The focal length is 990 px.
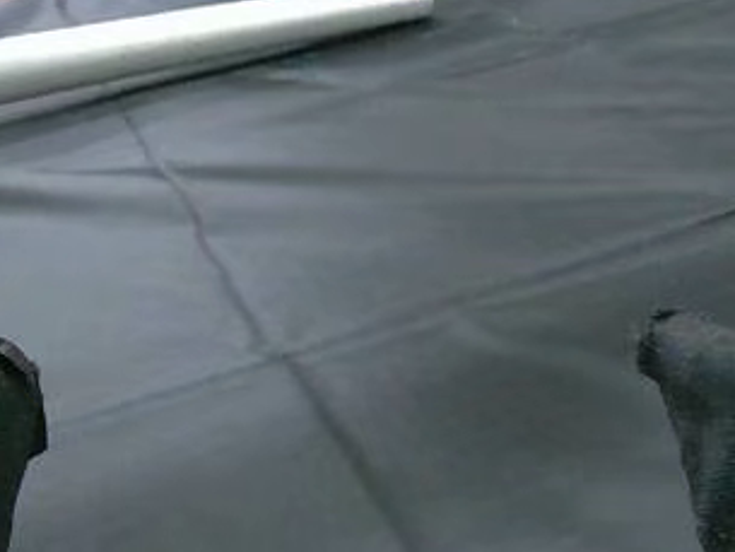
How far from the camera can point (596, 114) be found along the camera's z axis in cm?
52.8

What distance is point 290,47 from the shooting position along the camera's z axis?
2.133 feet

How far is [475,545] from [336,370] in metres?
0.096

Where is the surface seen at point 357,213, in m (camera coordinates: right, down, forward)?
(-0.005, -0.028, 0.453)

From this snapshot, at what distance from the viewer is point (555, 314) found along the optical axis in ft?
1.220

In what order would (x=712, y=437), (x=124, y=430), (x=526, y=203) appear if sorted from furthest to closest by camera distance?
(x=526, y=203), (x=124, y=430), (x=712, y=437)

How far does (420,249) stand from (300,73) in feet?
0.789

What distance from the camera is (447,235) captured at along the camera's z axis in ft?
1.407

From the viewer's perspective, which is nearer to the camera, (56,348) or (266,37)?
(56,348)

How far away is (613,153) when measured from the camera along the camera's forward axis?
48.9 cm

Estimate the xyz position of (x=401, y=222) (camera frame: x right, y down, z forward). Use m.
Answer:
(0.015, -0.023, 0.441)

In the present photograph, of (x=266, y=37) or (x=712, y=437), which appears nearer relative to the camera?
(x=712, y=437)

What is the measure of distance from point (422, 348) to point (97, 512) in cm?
12.9

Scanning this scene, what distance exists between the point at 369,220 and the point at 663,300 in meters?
0.134

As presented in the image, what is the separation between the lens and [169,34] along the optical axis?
2.006ft

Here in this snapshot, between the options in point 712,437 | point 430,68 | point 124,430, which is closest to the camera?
point 712,437

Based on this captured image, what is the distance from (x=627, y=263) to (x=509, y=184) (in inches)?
3.36

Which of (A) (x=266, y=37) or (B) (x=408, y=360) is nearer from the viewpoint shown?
(B) (x=408, y=360)

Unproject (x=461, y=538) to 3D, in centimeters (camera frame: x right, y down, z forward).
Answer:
(2.6, 7.3, 27.7)

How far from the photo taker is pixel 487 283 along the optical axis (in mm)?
393

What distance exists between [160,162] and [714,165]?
0.275 meters

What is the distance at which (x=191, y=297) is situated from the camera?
400 mm

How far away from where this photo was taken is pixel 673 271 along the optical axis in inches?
15.41
